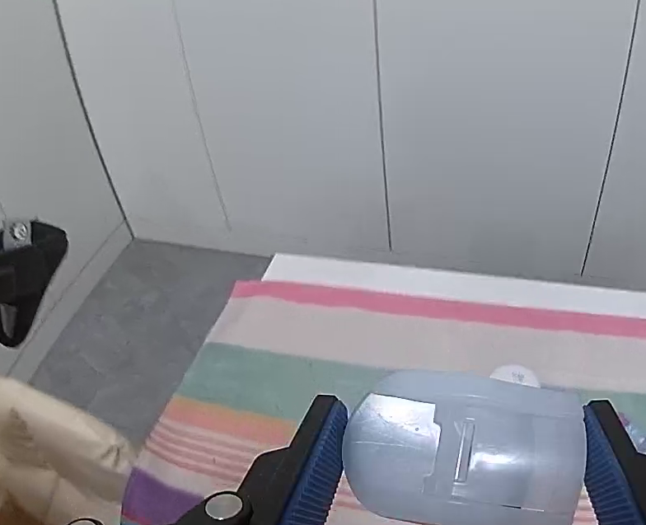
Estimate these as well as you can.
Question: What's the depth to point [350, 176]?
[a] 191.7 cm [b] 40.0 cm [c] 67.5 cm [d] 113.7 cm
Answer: [d] 113.7 cm

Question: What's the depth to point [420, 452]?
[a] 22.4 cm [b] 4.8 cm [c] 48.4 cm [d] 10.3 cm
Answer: [d] 10.3 cm

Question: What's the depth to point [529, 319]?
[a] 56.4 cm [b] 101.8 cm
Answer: [a] 56.4 cm

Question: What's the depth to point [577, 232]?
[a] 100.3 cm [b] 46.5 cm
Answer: [a] 100.3 cm

